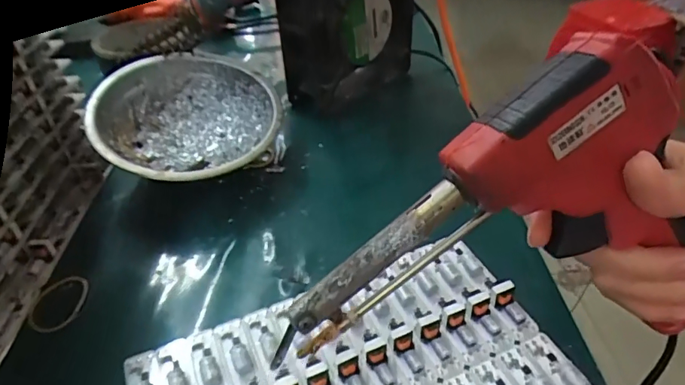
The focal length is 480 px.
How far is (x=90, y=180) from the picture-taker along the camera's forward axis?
0.35 meters

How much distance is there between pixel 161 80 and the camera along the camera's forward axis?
383mm

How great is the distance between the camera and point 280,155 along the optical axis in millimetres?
372

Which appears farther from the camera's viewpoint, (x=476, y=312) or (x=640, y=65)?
(x=476, y=312)

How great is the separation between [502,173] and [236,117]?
0.25 meters

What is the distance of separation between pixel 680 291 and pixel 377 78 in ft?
0.98

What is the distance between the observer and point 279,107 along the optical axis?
14.52 inches

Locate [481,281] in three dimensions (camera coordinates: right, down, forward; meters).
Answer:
(0.077, 0.049, 0.267)

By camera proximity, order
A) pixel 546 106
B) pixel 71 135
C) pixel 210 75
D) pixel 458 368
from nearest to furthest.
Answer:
1. pixel 546 106
2. pixel 458 368
3. pixel 71 135
4. pixel 210 75

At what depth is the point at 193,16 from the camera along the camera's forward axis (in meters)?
0.37

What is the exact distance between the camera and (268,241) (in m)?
0.30

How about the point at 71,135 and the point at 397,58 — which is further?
the point at 397,58

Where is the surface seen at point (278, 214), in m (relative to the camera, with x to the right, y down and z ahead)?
(-0.043, 0.015, 0.323)

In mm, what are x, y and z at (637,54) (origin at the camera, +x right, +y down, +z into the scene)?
(107, -50, 174)

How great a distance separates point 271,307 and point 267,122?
16.0cm

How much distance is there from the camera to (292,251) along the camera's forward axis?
0.968 ft

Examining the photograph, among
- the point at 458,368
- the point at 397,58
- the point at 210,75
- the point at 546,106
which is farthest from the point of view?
the point at 397,58

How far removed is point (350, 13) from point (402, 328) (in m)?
0.29

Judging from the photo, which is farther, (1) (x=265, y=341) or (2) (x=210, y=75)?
(2) (x=210, y=75)

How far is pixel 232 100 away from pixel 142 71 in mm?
71

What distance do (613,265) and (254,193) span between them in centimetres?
22.3

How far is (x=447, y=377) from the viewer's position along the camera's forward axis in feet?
0.74

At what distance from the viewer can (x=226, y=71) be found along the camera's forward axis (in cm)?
39.8
